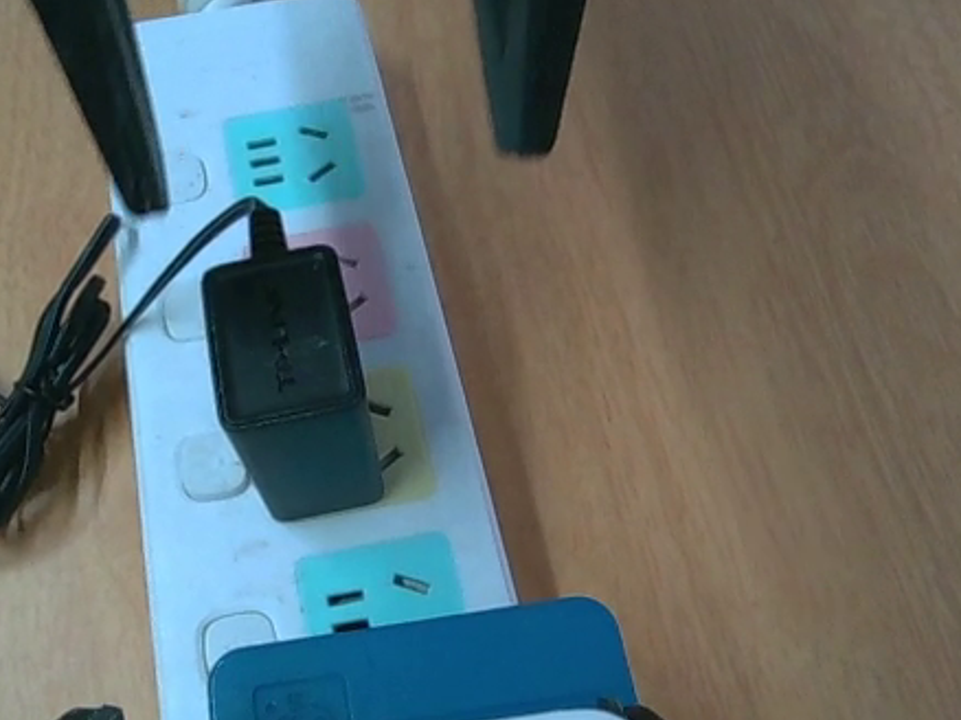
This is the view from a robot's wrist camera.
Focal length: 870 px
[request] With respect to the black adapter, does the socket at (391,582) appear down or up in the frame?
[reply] Down
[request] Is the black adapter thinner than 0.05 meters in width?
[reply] Yes
